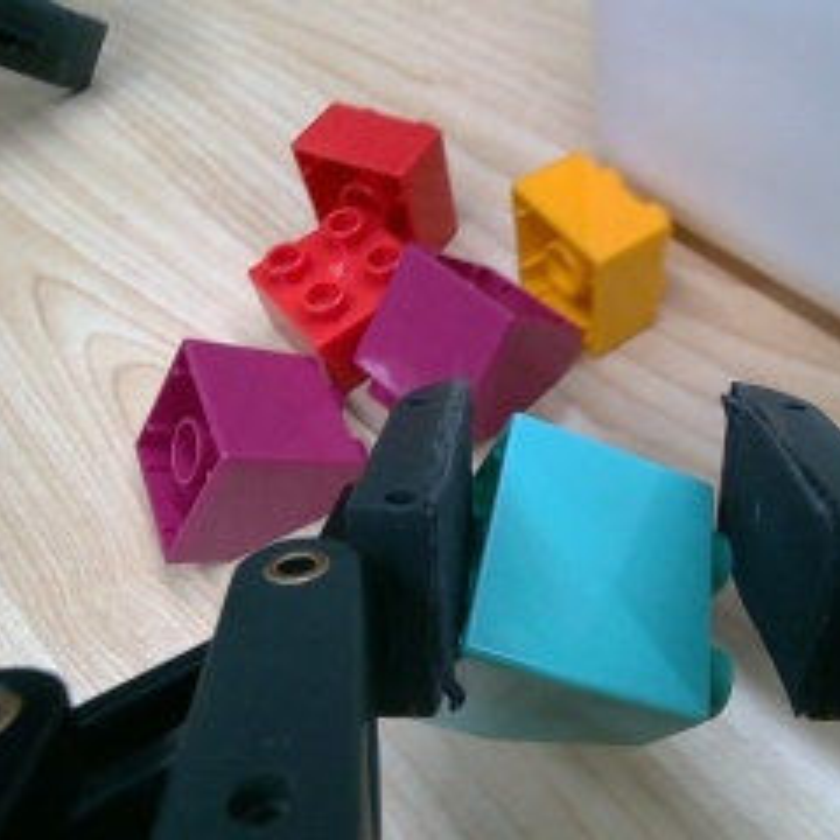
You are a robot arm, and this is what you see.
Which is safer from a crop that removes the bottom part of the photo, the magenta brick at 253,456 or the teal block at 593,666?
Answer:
The magenta brick
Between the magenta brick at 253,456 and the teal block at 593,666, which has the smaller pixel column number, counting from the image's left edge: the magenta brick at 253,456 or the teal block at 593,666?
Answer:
The magenta brick
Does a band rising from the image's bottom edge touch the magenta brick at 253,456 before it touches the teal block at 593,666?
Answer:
No
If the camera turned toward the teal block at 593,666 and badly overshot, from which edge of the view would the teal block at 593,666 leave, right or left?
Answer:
Left
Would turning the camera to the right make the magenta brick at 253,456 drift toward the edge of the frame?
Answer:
Yes
